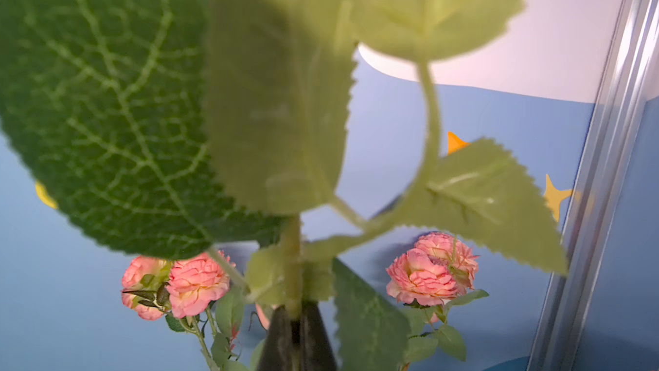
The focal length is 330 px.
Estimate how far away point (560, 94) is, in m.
0.417
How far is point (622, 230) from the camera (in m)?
0.414
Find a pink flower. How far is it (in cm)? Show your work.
Position in the image: (199, 282)
Edges: (169, 293), (226, 275)
Apparent size = √((226 − 169)² + (293 − 275)²) = 60 px
Physical size ≈ 5.9 cm
Depth = focal length × physical size ÷ apparent size = 330 × 5.9 ÷ 60 = 32.5 cm
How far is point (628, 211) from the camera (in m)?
0.410
